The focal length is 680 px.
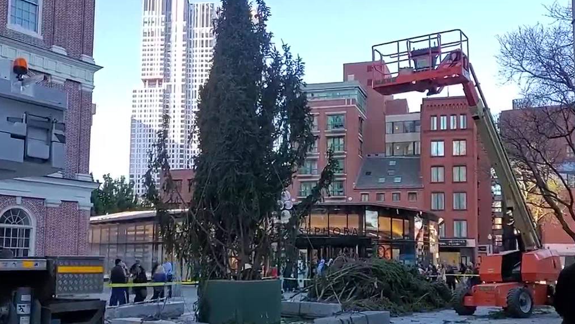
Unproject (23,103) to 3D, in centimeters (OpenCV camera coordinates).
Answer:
(-262, -57, 689)

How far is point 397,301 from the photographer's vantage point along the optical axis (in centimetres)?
2008

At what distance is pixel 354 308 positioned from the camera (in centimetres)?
1779

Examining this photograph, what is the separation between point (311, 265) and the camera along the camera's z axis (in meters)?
35.3

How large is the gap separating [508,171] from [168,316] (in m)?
9.53

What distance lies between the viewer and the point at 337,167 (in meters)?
15.4

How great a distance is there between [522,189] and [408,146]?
5788 centimetres

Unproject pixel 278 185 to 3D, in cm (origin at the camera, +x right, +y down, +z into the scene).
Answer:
(-18, 52, 1463)

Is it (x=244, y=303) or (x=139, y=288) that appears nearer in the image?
(x=244, y=303)

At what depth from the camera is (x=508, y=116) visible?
30.1 m

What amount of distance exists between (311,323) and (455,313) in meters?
6.30

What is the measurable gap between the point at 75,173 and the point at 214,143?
667 inches

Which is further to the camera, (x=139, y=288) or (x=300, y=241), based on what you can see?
(x=139, y=288)

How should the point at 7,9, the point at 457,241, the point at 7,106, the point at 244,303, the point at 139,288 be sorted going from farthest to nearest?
the point at 457,241 → the point at 7,9 → the point at 139,288 → the point at 244,303 → the point at 7,106

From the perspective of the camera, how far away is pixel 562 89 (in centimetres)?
2387

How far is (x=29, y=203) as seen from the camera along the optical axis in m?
27.3

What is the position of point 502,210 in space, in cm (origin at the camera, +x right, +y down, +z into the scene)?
(635, 142, 1975)

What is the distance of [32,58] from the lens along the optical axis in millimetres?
27932

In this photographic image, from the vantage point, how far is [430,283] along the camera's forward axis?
2229 centimetres

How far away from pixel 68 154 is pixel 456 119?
45.5 meters

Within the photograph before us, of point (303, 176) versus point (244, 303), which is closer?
point (244, 303)

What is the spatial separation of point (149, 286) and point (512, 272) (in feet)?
35.9

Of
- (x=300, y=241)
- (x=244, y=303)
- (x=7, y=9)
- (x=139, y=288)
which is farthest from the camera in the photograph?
(x=7, y=9)
